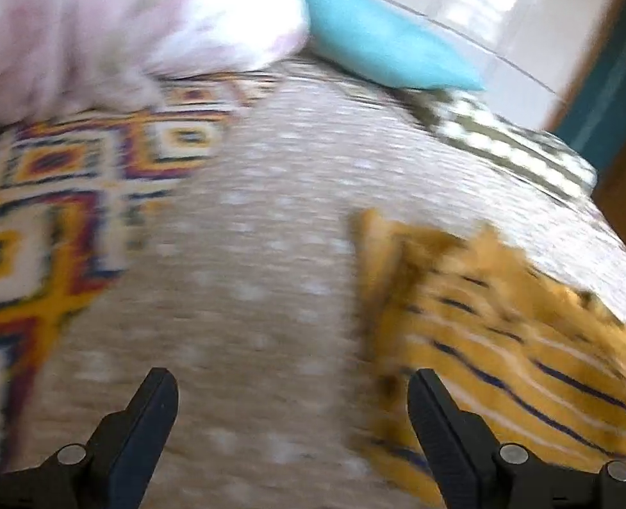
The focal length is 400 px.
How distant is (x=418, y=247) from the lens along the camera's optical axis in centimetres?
29.7

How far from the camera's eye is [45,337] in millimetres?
163

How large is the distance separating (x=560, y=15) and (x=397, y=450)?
2.41 metres

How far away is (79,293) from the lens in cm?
18.9

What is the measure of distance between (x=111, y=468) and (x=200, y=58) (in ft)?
1.51

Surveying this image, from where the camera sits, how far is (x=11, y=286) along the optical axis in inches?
6.80

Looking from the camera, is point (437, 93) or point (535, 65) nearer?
point (437, 93)

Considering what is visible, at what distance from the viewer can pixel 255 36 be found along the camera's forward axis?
475 millimetres

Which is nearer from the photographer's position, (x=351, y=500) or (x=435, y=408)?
(x=435, y=408)

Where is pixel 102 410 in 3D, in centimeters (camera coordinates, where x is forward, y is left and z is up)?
(14.5, 9.2, -6.8)

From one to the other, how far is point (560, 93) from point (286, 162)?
224.8 centimetres

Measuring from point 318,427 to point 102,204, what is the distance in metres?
0.20

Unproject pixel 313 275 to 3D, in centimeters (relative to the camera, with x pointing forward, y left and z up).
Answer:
(26.6, 0.0, -1.4)

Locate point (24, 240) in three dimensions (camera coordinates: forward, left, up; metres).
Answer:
(0.196, 0.178, 0.010)

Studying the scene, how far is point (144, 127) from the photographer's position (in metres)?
0.35

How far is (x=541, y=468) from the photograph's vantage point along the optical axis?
6.4 cm

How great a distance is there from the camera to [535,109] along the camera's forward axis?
1.94 meters

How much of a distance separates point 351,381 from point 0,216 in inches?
9.73

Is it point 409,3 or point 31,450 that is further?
point 409,3

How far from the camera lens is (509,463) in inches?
2.60

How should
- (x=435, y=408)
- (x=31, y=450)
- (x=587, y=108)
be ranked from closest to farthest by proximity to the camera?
(x=435, y=408)
(x=31, y=450)
(x=587, y=108)

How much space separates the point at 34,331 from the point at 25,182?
13.8cm

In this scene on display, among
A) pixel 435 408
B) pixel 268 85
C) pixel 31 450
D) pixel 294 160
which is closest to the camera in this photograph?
pixel 435 408
